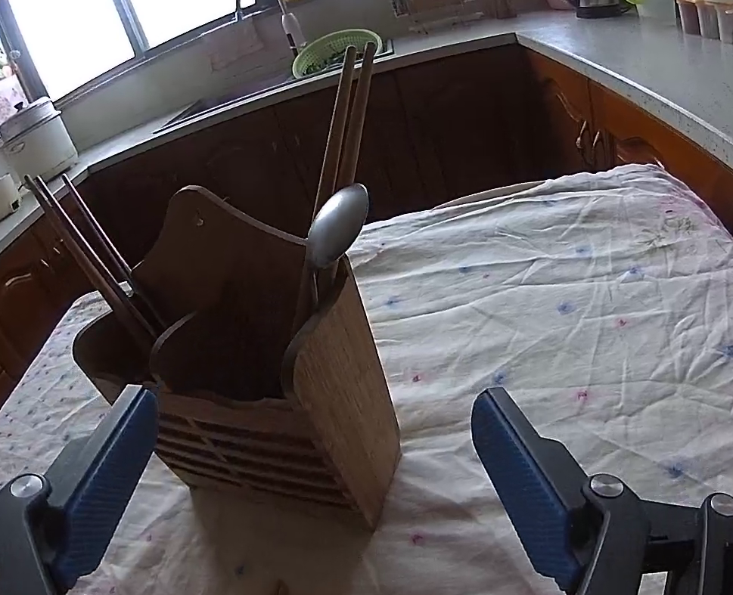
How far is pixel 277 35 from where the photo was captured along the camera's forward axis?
156.2 cm

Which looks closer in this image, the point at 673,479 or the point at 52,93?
the point at 673,479

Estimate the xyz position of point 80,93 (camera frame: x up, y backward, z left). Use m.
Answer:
(0.993, -1.805, 1.382)

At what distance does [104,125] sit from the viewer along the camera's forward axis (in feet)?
6.002

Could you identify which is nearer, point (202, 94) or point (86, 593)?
point (86, 593)

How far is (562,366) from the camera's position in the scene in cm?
29.5

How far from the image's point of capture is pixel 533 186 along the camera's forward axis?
477 mm

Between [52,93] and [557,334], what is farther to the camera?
[52,93]

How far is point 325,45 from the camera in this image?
1.444 m

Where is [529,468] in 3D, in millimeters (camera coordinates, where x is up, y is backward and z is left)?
(-35, -86, -34)

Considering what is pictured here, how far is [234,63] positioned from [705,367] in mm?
1853

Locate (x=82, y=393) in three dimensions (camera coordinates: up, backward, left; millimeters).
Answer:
(-104, -408, 287)

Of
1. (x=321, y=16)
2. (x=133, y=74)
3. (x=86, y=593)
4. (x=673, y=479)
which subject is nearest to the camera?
(x=673, y=479)

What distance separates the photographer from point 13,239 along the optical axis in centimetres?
101.3

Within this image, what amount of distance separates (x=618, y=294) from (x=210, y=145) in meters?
1.267

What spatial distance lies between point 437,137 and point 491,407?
1264 millimetres

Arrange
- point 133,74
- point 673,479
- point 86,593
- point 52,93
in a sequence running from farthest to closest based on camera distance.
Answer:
point 52,93
point 133,74
point 86,593
point 673,479

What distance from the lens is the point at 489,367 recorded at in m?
0.314

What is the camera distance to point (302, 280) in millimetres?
205

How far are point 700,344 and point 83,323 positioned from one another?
66.1 centimetres

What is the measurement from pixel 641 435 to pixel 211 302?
260 millimetres

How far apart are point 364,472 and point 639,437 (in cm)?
16.2

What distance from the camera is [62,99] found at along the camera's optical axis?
1.798 m
